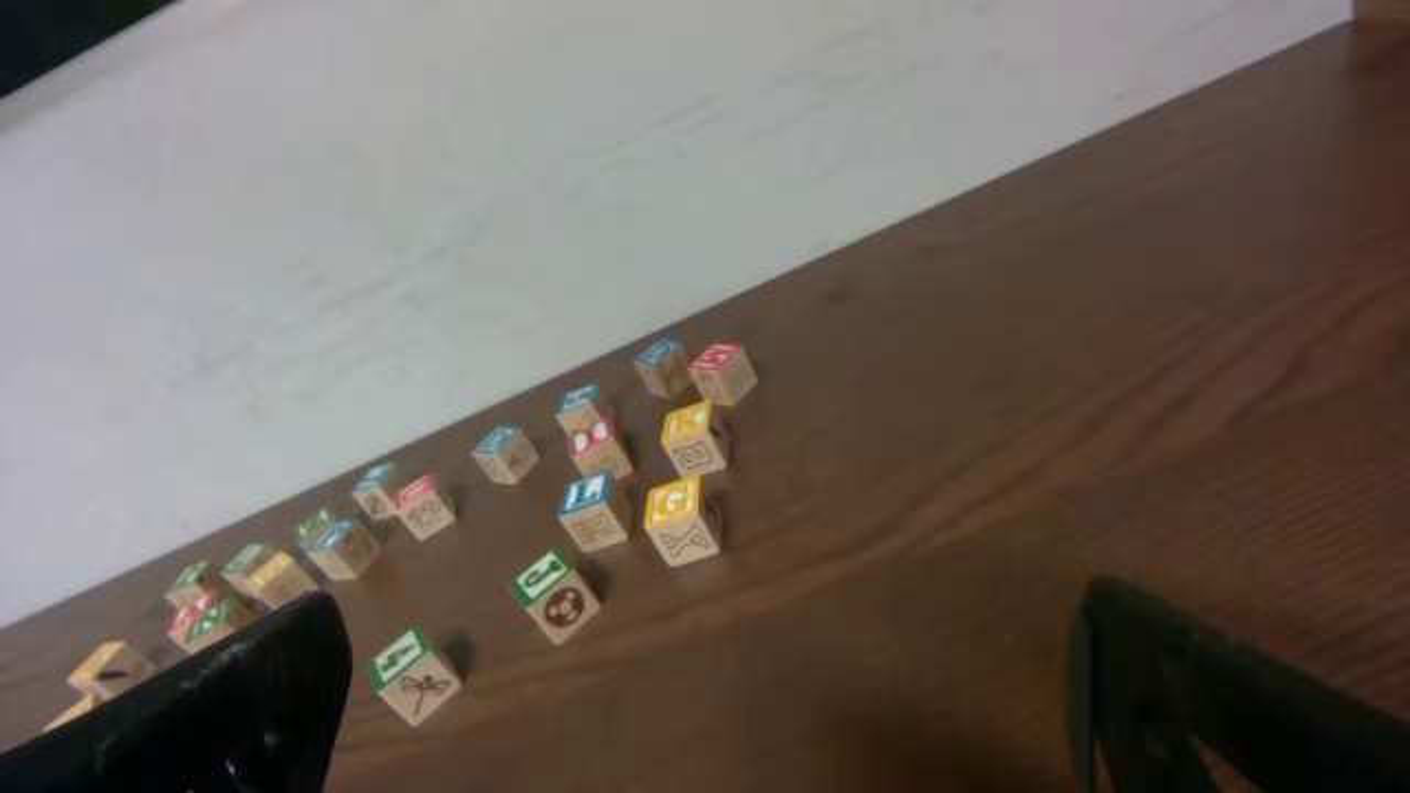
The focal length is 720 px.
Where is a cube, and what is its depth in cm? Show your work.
Location: (413, 675)
Opposite edges: (386, 647), (440, 709)
Size in the image = sqrt((440 - 386)**2 + (709 - 647)**2) = 82 px
True size ~ 4.1 cm
Depth = focal length * true size / size in the image = 720 * 4.1 / 82 = 36.0 cm
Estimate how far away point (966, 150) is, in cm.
58.3
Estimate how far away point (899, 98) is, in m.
0.559
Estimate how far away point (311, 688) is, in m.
0.084
